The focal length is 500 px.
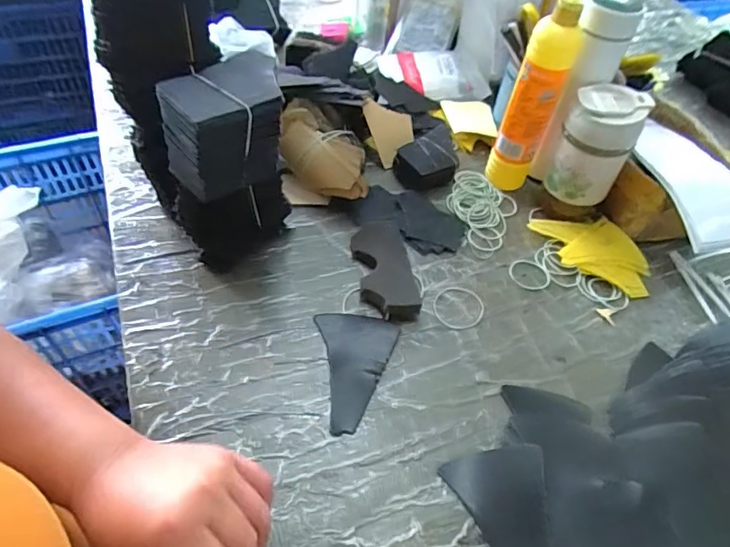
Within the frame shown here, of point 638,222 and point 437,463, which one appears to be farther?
point 638,222

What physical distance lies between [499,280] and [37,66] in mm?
1303

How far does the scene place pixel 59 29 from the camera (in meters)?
1.193

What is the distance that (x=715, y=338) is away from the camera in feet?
1.537

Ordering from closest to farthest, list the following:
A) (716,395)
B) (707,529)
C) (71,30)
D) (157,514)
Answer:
(157,514) < (707,529) < (716,395) < (71,30)

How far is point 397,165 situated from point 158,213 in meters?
0.296

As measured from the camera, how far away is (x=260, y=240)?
0.547 meters

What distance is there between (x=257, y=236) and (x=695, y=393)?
17.99 inches

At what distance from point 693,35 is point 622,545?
3.368ft

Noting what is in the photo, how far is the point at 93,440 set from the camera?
0.330 meters

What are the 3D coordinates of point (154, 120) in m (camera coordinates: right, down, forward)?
(-0.201, -0.147, 0.481)

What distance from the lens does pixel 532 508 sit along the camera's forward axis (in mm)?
389

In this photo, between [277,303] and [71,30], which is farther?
[71,30]

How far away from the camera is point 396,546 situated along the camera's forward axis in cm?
37.6

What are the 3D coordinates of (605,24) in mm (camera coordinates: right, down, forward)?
(258, -267, 520)

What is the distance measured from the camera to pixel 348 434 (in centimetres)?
42.8

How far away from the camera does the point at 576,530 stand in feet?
1.257

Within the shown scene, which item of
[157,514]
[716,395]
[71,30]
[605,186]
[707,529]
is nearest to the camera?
[157,514]

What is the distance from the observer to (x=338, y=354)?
475 millimetres

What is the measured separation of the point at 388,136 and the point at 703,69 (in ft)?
1.965

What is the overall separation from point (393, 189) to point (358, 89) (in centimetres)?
12.8

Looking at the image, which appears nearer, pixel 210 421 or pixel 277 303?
pixel 210 421

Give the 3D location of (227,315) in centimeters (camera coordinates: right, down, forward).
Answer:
(-13.4, 4.2, 49.3)
